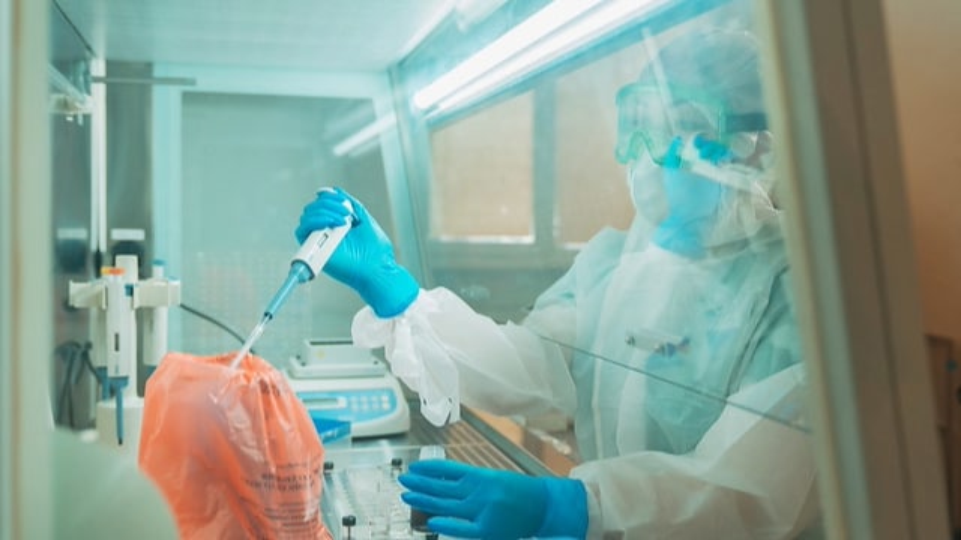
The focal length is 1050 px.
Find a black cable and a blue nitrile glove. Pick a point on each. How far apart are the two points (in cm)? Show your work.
Black cable: pixel (215, 323), depth: about 178.5 cm
Blue nitrile glove: pixel (361, 254), depth: about 147.2 cm
Difference in the image plane: about 30.5 cm
Depth difference = 178.5 - 147.2 = 31.3 cm
Distance = sqrt(difference in the image plane^2 + depth difference^2) = sqrt(30.5^2 + 31.3^2) = 43.7 cm
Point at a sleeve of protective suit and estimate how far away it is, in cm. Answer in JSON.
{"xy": [487, 347], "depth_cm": 148.7}
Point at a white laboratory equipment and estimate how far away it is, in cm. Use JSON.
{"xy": [122, 341], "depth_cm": 143.3}
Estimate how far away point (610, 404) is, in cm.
139.2
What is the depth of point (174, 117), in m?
1.793
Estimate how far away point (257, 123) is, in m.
1.868
